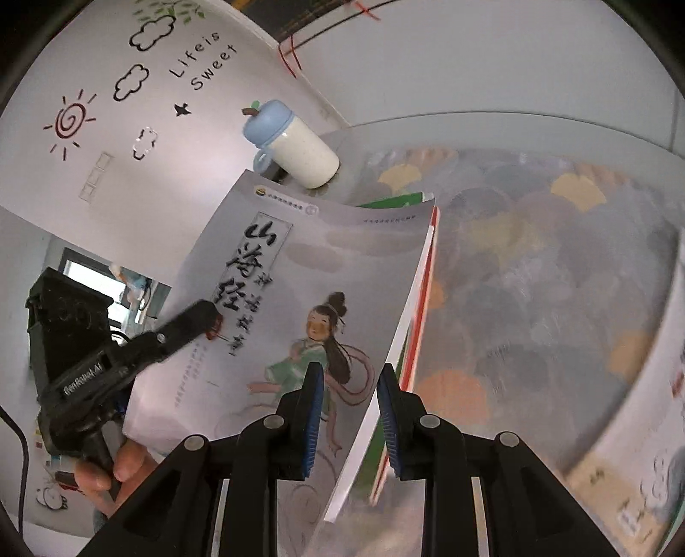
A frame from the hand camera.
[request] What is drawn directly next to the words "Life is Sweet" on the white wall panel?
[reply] Outlined clouds are drawn next to the words.
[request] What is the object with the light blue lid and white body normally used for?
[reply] It appears to be a bottle-like container, which is normally used for holding something inside it.
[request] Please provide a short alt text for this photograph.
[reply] Grippers holding books above a patterned surface
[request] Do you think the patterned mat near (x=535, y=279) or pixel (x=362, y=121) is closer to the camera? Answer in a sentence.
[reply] The patterned mat near (x=535, y=279) is closer.
